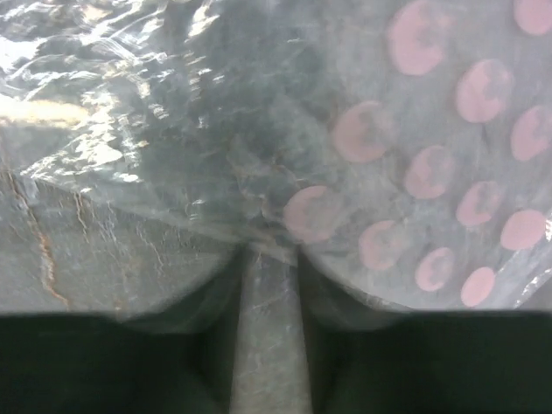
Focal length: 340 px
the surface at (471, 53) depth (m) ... 0.144
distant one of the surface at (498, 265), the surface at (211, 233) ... surface at (498, 265)
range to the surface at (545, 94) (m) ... 0.165
